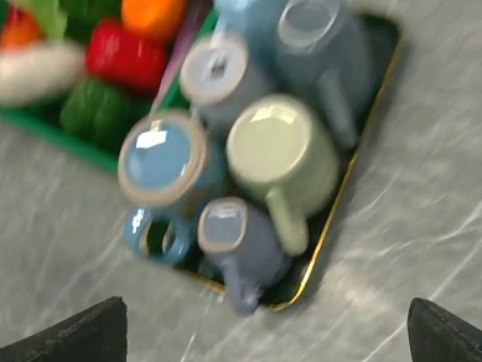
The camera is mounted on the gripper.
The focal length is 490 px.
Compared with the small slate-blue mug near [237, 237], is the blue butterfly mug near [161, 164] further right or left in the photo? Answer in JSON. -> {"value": "left"}
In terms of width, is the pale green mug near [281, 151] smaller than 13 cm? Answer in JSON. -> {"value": true}
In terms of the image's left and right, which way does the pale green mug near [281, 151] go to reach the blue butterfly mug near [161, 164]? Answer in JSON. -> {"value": "left"}
